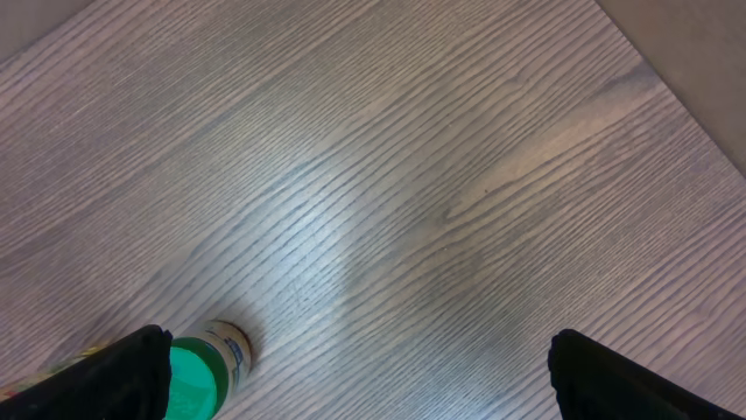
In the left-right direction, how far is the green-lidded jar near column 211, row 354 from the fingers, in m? Close to 0.116m to the left.
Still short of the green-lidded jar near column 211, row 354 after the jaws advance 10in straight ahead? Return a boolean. False
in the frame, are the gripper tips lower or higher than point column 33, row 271 The gripper tips are lower in the frame.
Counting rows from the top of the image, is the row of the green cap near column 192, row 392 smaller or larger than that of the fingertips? The row number is larger for the green cap near column 192, row 392.
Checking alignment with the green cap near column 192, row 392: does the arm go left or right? That's left.
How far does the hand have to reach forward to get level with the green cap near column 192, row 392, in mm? 113mm more.
